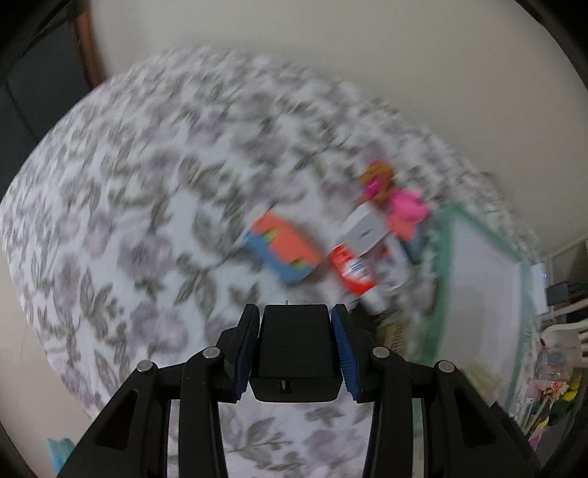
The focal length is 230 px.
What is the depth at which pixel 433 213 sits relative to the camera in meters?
0.274

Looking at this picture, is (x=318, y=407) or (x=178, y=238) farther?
(x=178, y=238)

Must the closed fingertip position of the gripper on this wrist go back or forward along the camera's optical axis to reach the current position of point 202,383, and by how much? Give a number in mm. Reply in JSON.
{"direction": "back", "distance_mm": 72}

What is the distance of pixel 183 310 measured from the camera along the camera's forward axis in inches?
7.56

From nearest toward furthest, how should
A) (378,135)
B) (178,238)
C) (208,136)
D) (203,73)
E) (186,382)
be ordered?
(186,382)
(178,238)
(208,136)
(378,135)
(203,73)

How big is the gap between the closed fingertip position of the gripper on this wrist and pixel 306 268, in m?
0.077

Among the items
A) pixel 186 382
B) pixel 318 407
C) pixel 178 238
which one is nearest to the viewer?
pixel 186 382

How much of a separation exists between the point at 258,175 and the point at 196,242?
0.356 feet

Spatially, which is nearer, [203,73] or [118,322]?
[118,322]

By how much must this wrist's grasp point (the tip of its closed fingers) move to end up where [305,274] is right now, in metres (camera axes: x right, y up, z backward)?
(0.012, 0.015, -0.072)

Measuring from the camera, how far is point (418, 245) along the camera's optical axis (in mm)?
250

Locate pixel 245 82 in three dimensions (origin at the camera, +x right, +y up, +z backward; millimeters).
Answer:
(-94, 336, -346)

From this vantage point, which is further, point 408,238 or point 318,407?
point 408,238

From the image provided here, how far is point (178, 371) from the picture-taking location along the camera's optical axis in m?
0.068

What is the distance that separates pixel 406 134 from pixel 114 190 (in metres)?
0.481

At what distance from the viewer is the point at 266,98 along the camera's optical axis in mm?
326

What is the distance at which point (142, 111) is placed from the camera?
296mm

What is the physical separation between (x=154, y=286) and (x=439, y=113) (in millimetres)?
585

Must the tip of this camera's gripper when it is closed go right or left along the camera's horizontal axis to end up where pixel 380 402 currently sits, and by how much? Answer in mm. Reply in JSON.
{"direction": "right", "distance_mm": 26}

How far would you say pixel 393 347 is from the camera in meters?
0.202

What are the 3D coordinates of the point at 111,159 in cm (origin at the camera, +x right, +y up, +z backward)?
(-28.7, 14.8, -24.8)

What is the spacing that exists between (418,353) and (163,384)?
239 millimetres

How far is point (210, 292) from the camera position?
7.96 inches

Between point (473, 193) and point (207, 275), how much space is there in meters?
0.450

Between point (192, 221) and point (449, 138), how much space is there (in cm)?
53.9

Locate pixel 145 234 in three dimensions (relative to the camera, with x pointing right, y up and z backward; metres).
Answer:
(-0.165, 0.021, -0.214)

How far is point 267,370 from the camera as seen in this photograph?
0.082 metres
